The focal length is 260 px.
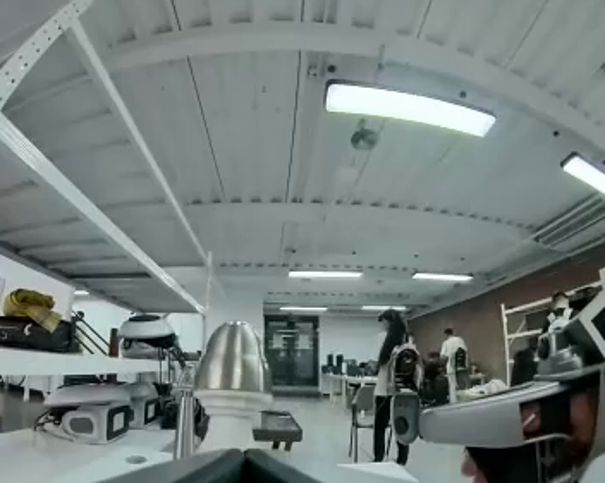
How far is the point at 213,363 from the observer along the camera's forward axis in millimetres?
154

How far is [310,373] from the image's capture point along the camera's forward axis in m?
4.407

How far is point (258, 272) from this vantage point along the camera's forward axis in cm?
464.0

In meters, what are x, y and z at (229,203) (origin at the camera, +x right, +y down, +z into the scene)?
(-0.826, -0.460, 3.003)

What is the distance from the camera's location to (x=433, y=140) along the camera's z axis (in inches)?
92.15

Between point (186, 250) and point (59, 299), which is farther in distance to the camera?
point (59, 299)

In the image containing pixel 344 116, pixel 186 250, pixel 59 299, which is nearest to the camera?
pixel 186 250

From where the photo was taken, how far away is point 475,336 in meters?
4.681

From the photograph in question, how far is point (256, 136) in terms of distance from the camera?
222.2cm

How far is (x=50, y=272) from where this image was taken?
0.869 metres

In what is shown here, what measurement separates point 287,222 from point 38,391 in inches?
180.68

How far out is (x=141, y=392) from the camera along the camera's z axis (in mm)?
1025

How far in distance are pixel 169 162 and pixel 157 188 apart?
141.7cm

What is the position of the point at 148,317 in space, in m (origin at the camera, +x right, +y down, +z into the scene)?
(-0.790, 0.365, 1.144)

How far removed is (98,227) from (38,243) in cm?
40.2

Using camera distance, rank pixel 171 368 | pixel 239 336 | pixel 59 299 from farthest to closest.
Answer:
pixel 59 299 → pixel 171 368 → pixel 239 336

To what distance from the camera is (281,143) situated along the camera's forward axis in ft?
7.621

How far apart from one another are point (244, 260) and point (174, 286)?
3275mm

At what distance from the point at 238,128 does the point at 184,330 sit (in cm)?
390.9

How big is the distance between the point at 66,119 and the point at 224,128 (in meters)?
1.475

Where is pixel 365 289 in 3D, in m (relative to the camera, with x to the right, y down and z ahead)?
(1.235, 0.895, 5.095)

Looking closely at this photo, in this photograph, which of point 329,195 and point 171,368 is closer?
point 171,368

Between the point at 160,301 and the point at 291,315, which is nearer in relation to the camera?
the point at 160,301
